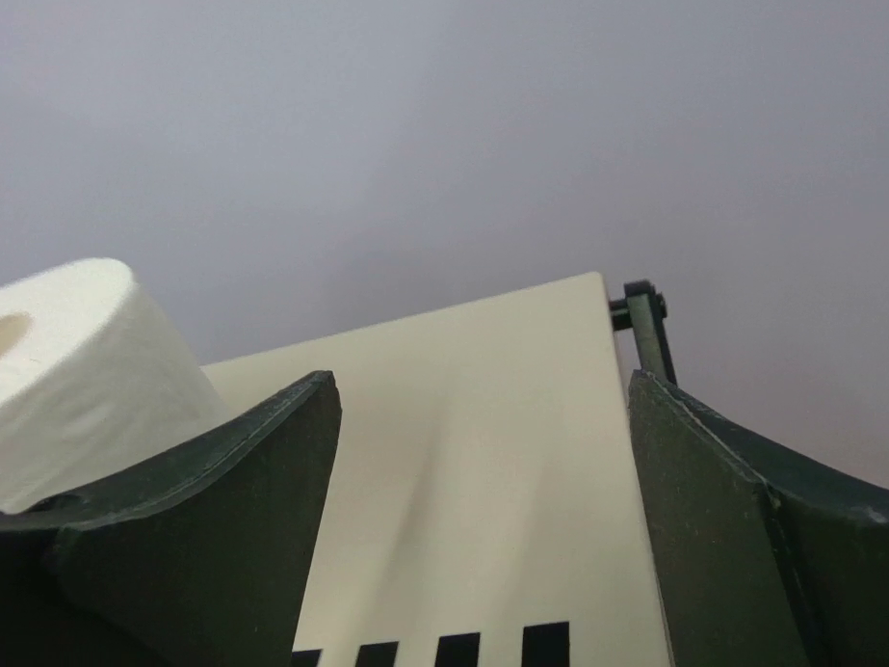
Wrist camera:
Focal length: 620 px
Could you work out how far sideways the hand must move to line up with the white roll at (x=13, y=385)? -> About 10.6 centimeters left.
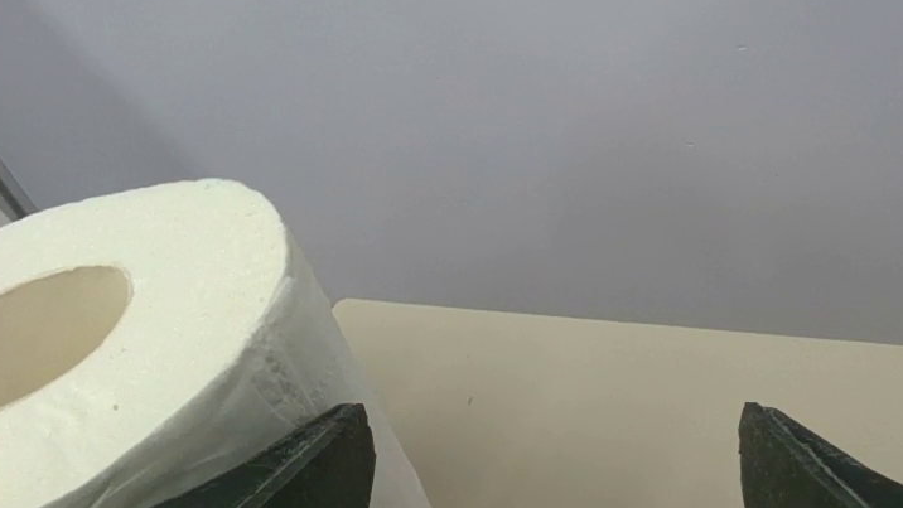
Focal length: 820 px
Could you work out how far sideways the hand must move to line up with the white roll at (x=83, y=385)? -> About 7.1 centimeters left.
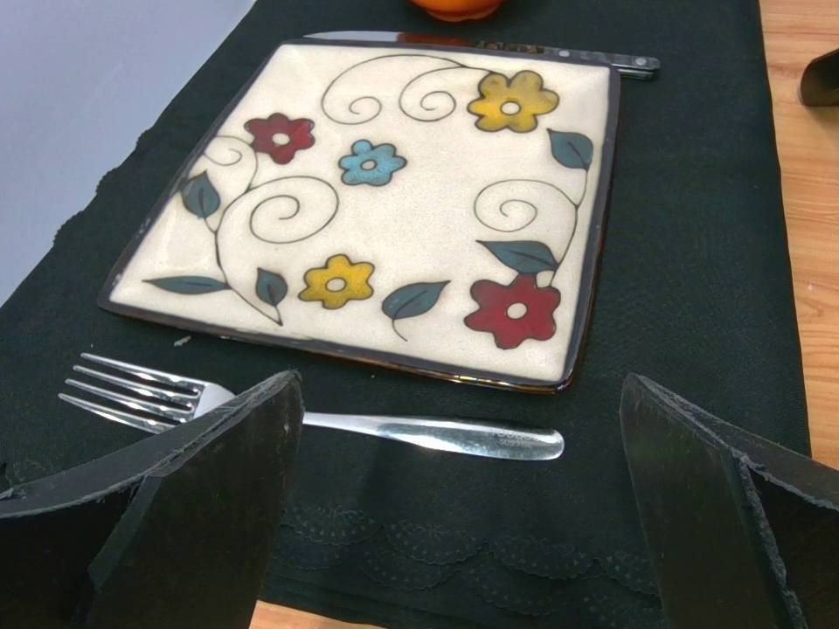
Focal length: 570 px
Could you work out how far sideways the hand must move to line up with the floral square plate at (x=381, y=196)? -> About 4.1 centimeters left.
